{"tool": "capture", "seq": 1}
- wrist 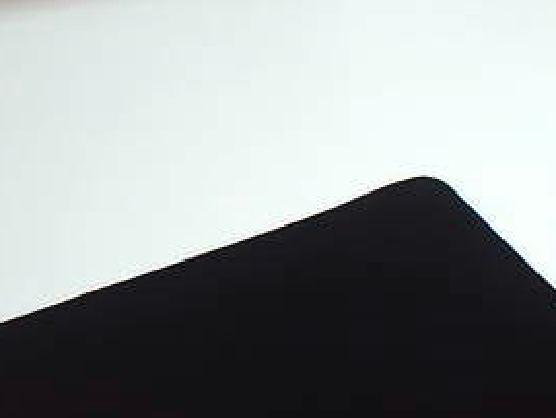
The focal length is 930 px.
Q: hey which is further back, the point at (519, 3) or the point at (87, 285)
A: The point at (519, 3)
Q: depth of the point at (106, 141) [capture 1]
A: 541 mm
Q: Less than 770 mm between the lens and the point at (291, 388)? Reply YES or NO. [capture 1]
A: YES
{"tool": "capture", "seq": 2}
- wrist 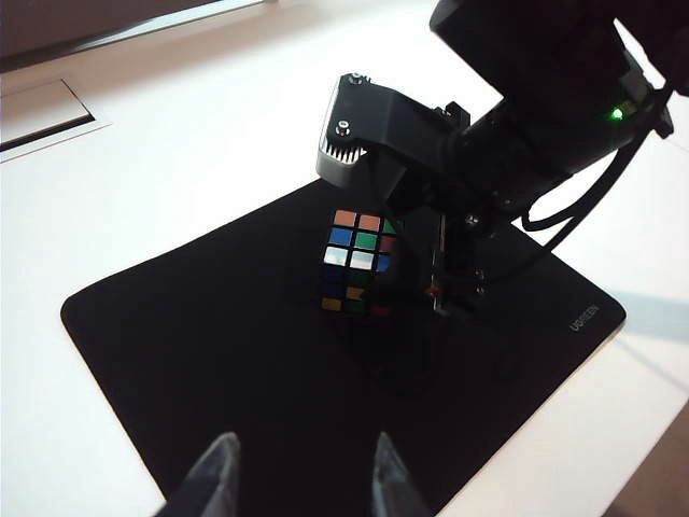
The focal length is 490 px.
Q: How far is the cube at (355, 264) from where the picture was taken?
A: 351 mm
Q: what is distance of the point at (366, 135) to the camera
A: 267 mm
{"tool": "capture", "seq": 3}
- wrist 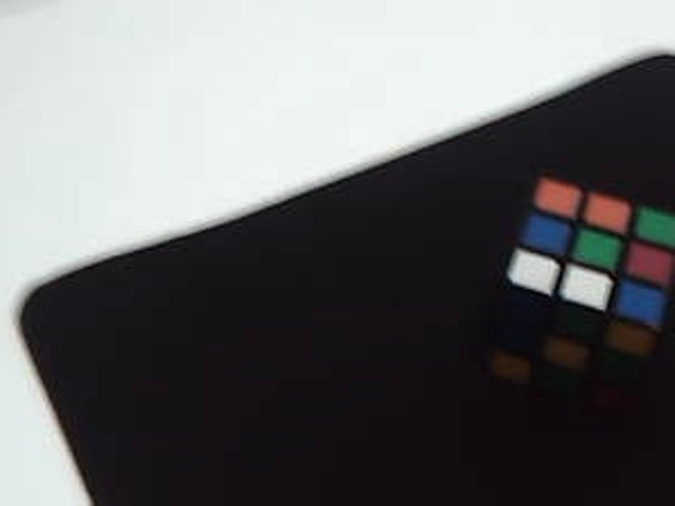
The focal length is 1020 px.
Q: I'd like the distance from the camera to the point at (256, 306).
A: 433 mm
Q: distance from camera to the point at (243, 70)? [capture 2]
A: 605 mm
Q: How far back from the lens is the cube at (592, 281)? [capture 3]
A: 372 mm
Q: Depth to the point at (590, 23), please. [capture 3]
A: 562 mm
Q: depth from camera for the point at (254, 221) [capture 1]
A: 511 mm
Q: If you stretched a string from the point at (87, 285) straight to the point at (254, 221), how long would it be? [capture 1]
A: 97 mm
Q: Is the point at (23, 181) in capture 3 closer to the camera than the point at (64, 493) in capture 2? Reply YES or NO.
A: NO
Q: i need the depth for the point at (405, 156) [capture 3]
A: 490 mm
